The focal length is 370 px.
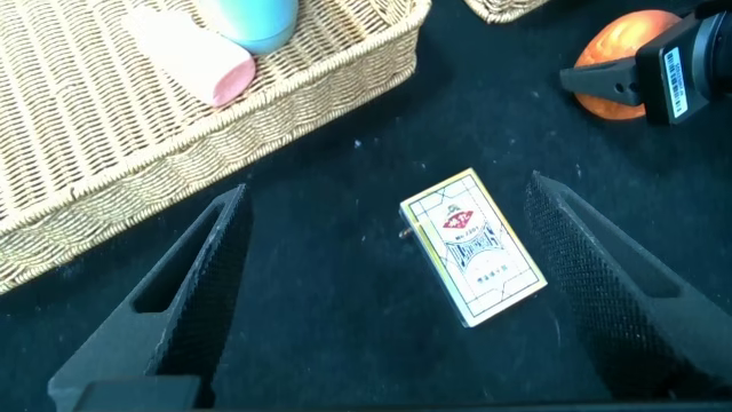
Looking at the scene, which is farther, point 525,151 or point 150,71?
point 150,71

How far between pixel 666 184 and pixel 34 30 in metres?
0.56

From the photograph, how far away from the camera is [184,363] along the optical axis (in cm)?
7.2

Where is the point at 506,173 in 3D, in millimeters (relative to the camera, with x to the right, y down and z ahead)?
(117, -25, 293)

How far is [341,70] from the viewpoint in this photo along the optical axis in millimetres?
262

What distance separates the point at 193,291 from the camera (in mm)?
77

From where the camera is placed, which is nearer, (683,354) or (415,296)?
(683,354)

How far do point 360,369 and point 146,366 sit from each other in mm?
209

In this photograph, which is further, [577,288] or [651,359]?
[577,288]

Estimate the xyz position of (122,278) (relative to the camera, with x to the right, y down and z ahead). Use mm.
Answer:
(-176, 55, 273)

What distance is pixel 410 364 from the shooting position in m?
0.25

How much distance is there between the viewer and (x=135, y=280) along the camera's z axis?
0.27m

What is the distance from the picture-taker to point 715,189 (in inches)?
11.19

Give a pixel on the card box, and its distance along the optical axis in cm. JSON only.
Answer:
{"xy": [472, 245], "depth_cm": 25.7}

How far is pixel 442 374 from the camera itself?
24.7 centimetres

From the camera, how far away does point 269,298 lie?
0.873ft

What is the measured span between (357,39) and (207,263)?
0.29 metres

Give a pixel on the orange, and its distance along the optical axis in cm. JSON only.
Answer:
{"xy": [625, 37], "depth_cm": 25.7}

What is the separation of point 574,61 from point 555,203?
281 mm
